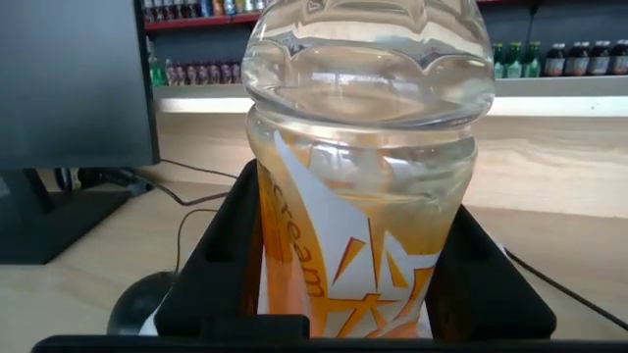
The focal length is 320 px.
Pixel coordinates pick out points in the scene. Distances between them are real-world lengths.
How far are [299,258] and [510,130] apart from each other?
0.431 meters

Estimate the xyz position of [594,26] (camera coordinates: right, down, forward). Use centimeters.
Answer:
(116.3, -61.1, 132.9)

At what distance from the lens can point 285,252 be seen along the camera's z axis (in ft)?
0.291

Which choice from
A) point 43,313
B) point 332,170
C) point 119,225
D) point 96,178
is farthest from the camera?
point 96,178

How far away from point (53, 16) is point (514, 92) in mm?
527

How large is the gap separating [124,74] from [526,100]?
1.435 ft

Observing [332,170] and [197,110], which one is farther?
[197,110]

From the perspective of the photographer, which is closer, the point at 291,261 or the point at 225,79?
the point at 291,261

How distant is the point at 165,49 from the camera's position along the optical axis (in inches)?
73.26

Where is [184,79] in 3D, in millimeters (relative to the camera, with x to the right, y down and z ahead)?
(-673, -506, 1715)

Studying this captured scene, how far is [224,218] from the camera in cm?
9.1

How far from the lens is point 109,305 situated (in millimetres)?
334

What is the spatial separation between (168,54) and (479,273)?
83.54 inches

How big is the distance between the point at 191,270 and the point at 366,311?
45 mm

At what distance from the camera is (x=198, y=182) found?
58.7cm

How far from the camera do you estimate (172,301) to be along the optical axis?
67mm

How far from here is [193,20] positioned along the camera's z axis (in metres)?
1.620

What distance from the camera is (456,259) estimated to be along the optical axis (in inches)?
3.16

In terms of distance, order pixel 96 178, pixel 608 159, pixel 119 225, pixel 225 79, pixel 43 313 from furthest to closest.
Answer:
1. pixel 225 79
2. pixel 96 178
3. pixel 119 225
4. pixel 608 159
5. pixel 43 313

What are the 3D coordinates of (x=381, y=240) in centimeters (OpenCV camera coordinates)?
(1.6, 1.5, 7.6)

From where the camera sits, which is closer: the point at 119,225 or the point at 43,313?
the point at 43,313

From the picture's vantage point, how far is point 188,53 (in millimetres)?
1863

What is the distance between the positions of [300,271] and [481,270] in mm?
44
